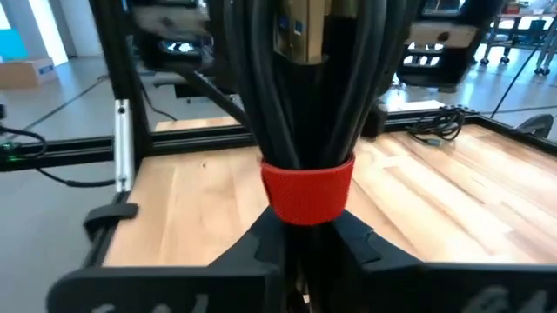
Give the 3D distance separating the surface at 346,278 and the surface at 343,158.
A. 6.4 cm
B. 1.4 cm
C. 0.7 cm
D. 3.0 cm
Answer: D
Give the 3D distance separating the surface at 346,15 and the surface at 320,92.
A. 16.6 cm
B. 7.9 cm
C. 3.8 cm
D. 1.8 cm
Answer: D
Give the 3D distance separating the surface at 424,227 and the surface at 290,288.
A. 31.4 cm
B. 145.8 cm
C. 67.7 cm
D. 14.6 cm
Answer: A
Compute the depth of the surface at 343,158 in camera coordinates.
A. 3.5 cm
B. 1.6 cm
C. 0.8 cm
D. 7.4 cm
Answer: D
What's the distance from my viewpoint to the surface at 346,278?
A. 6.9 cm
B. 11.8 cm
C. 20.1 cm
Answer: A
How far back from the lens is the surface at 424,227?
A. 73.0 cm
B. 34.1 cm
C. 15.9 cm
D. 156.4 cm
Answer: B
